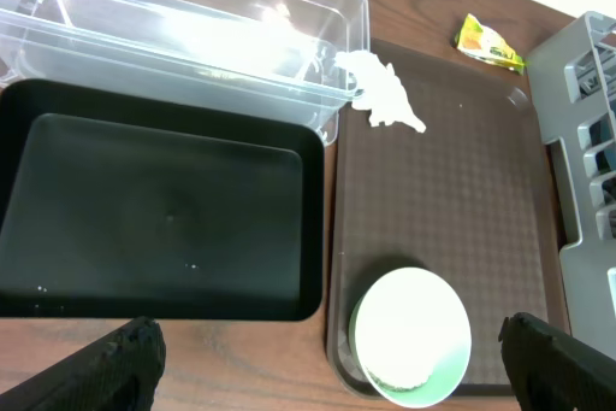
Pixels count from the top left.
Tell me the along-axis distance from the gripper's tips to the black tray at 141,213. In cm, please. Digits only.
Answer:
23.5
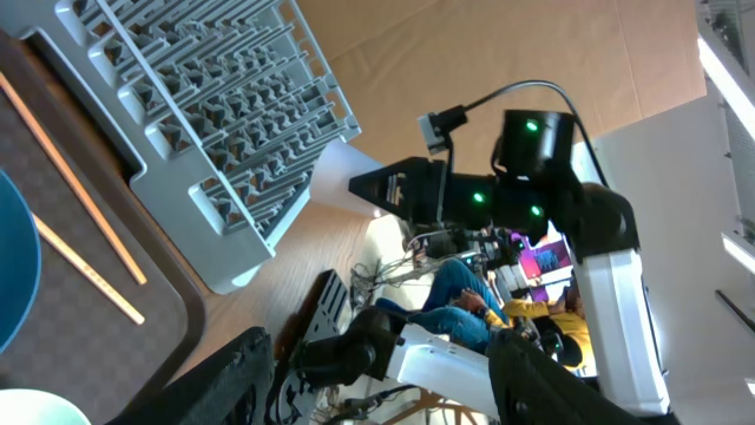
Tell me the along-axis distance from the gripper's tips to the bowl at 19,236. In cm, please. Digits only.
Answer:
15.9
